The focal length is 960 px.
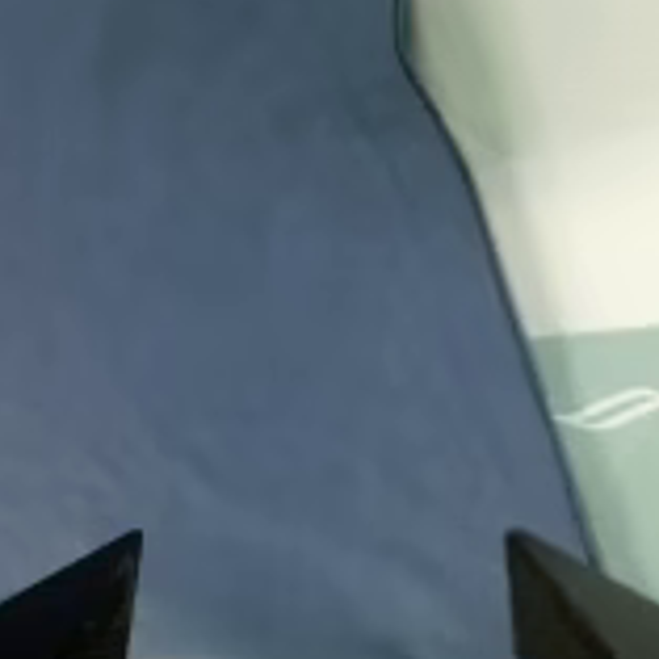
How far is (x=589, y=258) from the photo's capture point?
212 mm

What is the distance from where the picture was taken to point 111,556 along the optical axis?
176 millimetres

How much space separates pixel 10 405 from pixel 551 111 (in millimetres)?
209

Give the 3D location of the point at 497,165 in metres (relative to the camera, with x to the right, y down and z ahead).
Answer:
(0.037, -0.036, 0.215)

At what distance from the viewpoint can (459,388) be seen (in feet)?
0.796

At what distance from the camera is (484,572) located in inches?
10.32

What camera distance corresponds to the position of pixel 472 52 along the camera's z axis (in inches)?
8.25

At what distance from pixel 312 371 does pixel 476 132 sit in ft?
0.270

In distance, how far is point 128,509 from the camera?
1.068ft

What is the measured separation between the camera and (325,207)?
241 mm

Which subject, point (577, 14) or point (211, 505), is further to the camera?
point (211, 505)

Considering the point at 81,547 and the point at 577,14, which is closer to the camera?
the point at 577,14

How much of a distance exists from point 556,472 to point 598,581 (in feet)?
0.238

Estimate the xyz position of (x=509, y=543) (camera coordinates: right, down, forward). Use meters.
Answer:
(0.037, 0.044, 0.195)

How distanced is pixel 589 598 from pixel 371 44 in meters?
0.128

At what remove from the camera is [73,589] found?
6.24 inches

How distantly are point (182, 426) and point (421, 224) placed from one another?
0.363ft

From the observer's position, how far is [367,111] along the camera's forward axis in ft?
0.739

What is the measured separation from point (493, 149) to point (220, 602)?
0.188 metres

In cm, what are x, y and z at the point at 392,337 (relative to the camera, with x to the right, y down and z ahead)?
(1.6, 0.2, 24.6)
